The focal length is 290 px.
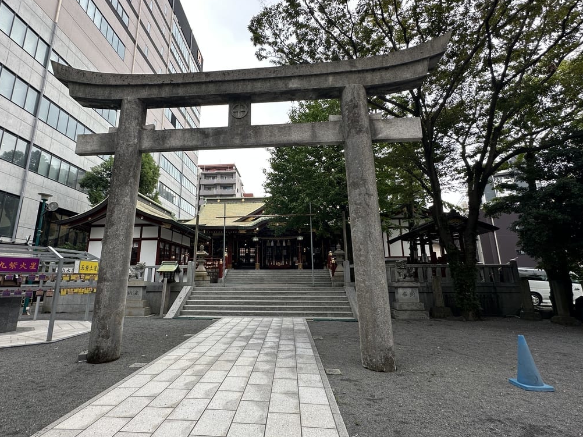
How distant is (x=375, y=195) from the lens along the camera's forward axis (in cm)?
562

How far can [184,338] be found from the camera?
25.4ft

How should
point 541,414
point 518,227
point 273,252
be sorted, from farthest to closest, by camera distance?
point 273,252
point 518,227
point 541,414

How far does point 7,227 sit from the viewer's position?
15.8 m

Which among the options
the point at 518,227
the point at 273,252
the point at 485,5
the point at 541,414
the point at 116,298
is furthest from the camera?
the point at 273,252

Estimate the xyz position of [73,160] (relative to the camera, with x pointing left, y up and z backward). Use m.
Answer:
(16.60, 4.42, -20.60)

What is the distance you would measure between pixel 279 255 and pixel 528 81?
18.9 m

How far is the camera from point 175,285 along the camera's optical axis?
13.2m

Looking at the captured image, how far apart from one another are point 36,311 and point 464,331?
48.8ft

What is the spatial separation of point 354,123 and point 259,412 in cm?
494

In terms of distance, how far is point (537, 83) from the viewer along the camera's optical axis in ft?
37.7

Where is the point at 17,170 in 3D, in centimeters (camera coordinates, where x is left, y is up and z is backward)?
(1677, 292, -1629)

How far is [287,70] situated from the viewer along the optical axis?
5.91m

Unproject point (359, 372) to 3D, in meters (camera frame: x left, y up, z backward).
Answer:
(-1.12, -2.62, -5.34)

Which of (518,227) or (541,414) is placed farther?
(518,227)

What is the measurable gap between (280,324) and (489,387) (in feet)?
20.5

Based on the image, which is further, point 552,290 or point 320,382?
point 552,290

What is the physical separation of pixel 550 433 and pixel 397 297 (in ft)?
30.5

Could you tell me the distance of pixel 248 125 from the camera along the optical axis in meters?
5.95

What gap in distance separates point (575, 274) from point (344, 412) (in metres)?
15.4

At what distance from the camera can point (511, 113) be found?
37.2 ft

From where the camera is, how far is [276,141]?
584cm
